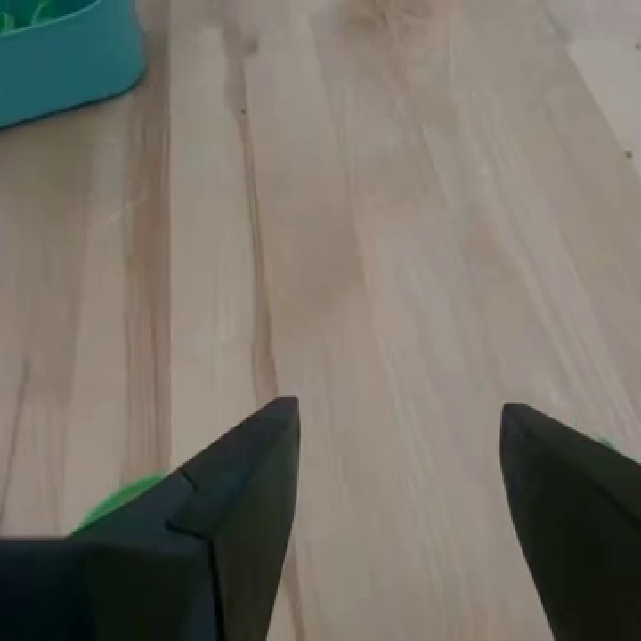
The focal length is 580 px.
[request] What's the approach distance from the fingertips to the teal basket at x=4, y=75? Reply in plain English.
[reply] The forward distance from the fingertips along the gripper's pointing direction to the teal basket at x=4, y=75 is 24.9 centimeters.
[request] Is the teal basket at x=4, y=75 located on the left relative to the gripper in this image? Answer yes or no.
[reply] yes
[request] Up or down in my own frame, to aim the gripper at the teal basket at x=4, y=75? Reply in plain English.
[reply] For pointing at the teal basket at x=4, y=75, the required vertical shift in the gripper's frame is up.
